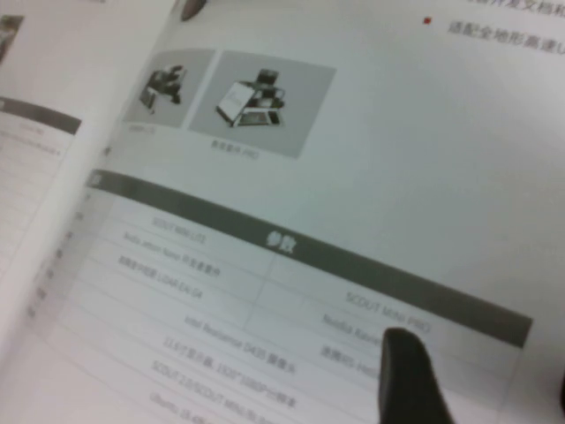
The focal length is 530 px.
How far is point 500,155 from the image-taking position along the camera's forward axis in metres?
0.15

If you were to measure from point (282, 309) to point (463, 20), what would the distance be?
0.10 meters

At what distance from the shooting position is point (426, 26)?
6.64 inches

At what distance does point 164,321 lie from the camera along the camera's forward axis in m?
0.17

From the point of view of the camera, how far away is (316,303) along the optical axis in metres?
0.15

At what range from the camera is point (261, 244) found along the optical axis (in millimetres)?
164

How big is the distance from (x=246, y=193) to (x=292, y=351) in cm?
5.2

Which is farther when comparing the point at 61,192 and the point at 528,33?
the point at 61,192

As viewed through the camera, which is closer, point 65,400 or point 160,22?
point 65,400

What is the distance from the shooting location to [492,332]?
0.14m

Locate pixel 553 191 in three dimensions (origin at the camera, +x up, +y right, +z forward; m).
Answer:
(0.009, 0.073, 0.144)

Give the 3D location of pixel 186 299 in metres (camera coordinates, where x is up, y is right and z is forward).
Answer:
(-0.024, -0.030, 0.169)

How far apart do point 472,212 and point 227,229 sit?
2.89 inches

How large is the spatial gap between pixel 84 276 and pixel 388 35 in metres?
0.13

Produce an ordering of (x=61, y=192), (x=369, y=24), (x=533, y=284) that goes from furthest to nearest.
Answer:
(x=61, y=192)
(x=369, y=24)
(x=533, y=284)

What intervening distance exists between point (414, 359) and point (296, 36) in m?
0.12

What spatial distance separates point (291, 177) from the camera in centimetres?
16.7

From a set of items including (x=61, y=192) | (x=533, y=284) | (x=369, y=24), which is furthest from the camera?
(x=61, y=192)

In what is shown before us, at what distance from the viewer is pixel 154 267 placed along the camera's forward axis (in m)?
0.18

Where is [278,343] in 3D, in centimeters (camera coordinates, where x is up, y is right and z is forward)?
(-3.4, -0.1, 15.4)

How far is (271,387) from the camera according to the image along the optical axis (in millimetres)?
152

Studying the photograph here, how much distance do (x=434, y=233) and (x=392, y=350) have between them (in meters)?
0.06

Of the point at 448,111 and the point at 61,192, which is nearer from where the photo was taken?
the point at 448,111
